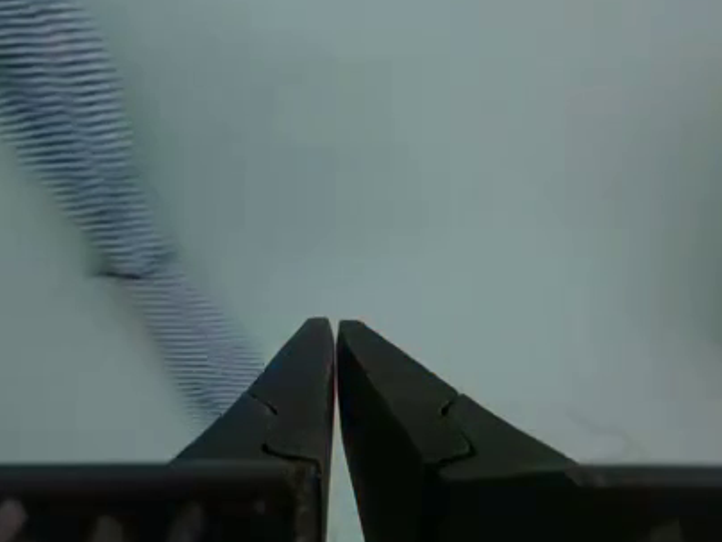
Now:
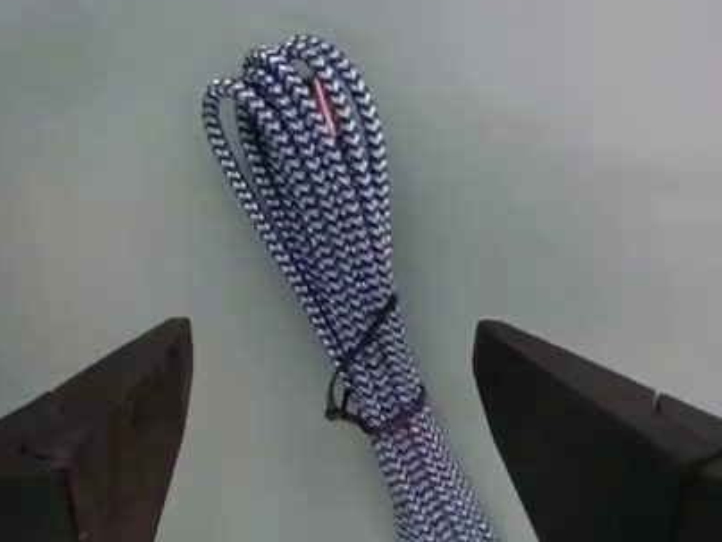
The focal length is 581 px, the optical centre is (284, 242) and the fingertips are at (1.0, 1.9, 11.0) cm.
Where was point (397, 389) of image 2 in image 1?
[151, 250]
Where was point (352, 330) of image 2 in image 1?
[103, 209]
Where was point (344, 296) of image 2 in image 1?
[91, 184]
